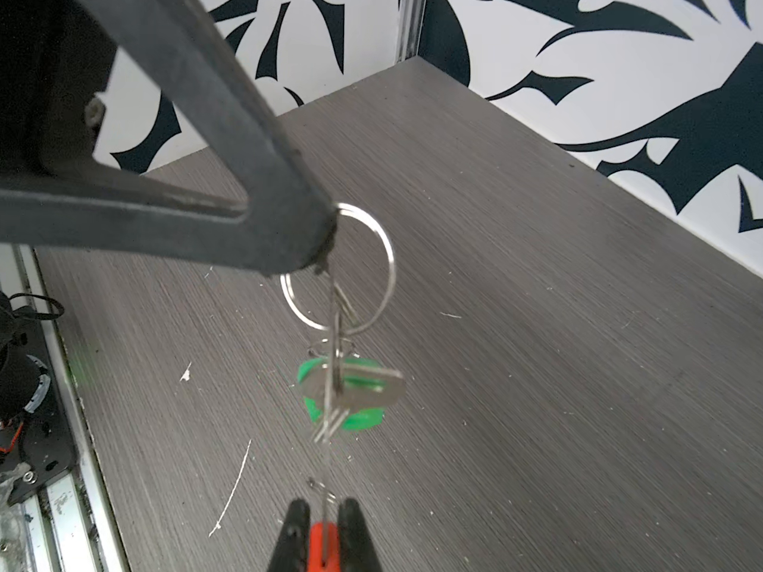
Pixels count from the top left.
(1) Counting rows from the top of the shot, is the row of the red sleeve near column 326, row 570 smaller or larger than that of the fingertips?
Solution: larger
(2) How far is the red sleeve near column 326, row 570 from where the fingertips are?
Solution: ~0.023 meters
